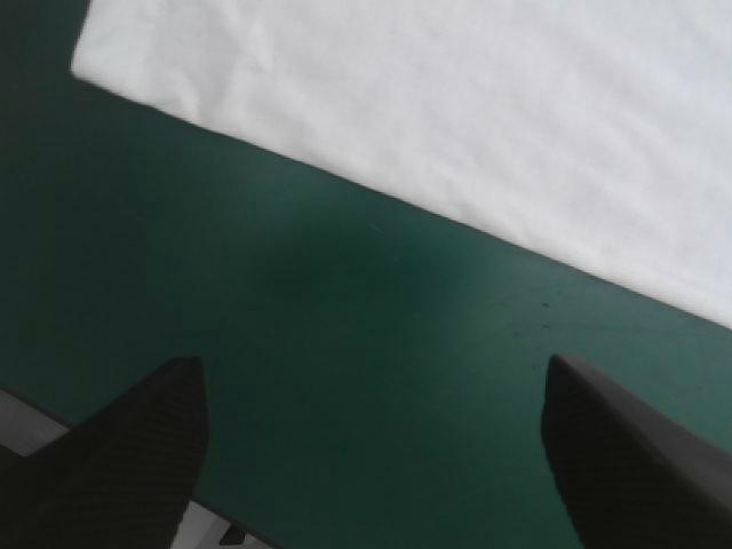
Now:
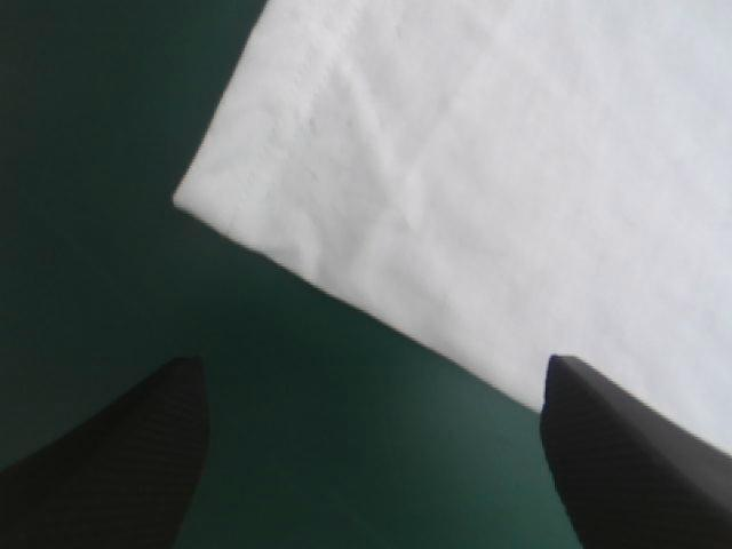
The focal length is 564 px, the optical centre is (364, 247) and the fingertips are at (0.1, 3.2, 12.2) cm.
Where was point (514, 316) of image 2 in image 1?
[359, 124]
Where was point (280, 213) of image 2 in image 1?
[159, 72]
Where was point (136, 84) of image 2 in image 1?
out of view
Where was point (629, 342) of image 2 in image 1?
[456, 130]
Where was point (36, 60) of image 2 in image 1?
out of view
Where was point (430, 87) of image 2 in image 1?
out of view
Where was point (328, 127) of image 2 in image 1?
[182, 1]
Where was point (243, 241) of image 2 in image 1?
[134, 98]
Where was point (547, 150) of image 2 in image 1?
out of view
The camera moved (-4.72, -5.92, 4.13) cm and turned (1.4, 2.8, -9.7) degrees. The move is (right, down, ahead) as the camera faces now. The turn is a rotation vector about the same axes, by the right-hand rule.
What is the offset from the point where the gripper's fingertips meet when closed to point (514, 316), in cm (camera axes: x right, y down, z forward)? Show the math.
Same point in image 1: (359, 124)
Lens distortion: small
Without the rotation = (359, 124) rotated by (-1.4, -2.8, 9.7) degrees = (351, 137)
Parallax in y = 137 − 316 = -179 px
Pixels from centre = 137 − 247 = -110 px
Depth = (focal length × move down − pixels from centre × move ahead) / parallax = (564 × (-5.92) − (-110) × 4.13) / (-179) = (-3338.88 − (-454.3)) / (-179) = -2884.58 / (-179) = 16.1 cm
Right of the camera = (x − centre x) × depth / focal length = (514 − 364) × 16.1 / 564 = 4.3 cm
Down from the camera = (y − centre y) × depth / focal length = (316 − 247) × 16.1 / 564 = 2.0 cm
Offset = (right, down, depth) − fingertips = (4.3, 2.0, 16.1) − (0.1, 3.2, 12.2) = (4.2, -1.2, 3.9) cm
Would the fingertips close on that exact spot? no
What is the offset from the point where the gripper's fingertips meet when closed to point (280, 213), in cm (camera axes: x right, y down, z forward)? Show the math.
Same point in image 1: (159, 72)
Lens distortion: small
Without the rotation = (159, 72) rotated by (-1.4, -2.8, 9.7) degrees = (161, 49)
Parallax in y = 49 − 213 = -164 px
Pixels from centre = 49 − 247 = -198 px
Depth = (focal length × move down − pixels from centre × move ahead) / parallax = (564 × (-5.92) − (-198) × 4.13) / (-164) = (-3338.88 − (-817.74)) / (-164) = -2521.14 / (-164) = 15.4 cm
Right of the camera = (x − centre x) × depth / focal length = (280 − 364) × 15.4 / 564 = -2.3 cm
Down from the camera = (y − centre y) × depth / focal length = (213 − 247) × 15.4 / 564 = -0.9 cm
Offset = (right, down, depth) − fingertips = (-2.3, -0.9, 15.4) − (0.1, 3.2, 12.2) = (-2.4, -4.1, 3.2) cm
Would the fingertips close on that exact spot? no
